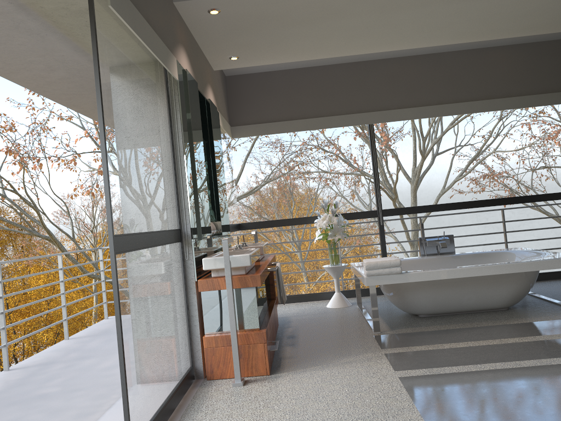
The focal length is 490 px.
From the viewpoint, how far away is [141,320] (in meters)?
4.47

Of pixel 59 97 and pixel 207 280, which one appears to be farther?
pixel 59 97

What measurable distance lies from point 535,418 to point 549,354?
1074 mm

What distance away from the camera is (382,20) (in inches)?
173

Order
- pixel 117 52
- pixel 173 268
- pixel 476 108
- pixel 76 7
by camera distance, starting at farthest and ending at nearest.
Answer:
pixel 476 108, pixel 117 52, pixel 173 268, pixel 76 7

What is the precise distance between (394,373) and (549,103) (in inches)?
180

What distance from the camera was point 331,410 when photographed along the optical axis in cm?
269

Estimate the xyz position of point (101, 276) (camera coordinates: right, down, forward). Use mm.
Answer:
(-2355, 926, 6397)

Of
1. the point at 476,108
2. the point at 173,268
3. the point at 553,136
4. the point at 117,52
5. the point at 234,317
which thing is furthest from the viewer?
the point at 553,136

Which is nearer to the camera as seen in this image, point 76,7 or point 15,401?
point 76,7

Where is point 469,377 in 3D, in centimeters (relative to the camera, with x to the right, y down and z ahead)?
(116, 106, 299)

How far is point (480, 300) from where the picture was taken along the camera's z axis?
4.56 m

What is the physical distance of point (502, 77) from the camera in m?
6.14

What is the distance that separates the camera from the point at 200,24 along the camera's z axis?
4.11 m

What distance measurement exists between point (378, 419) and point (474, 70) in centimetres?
500

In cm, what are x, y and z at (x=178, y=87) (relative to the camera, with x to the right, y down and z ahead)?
(-74, -86, 354)

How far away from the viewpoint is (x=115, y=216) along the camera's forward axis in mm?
2944

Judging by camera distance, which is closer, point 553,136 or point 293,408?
point 293,408

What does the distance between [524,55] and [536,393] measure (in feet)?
15.9

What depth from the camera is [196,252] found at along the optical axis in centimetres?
357

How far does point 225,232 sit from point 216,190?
46 centimetres

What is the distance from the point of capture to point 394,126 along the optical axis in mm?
8071

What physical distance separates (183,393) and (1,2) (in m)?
2.48
